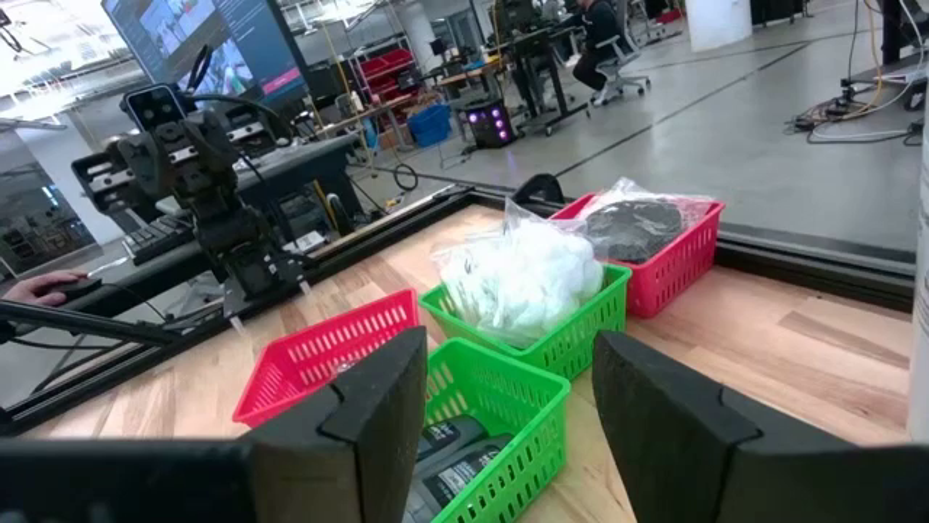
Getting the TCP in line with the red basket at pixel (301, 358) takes 6.6 inches left and 7.3 inches down.
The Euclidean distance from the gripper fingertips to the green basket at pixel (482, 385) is 8.9 inches.
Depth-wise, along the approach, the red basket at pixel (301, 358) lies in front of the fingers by 11.5 inches.
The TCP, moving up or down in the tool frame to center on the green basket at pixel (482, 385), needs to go 5.4 inches down.
